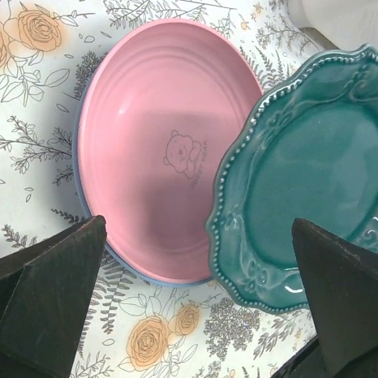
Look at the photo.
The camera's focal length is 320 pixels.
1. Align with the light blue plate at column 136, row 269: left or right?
left
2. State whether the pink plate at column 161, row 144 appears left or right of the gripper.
left
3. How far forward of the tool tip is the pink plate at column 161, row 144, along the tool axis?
approx. 4 in
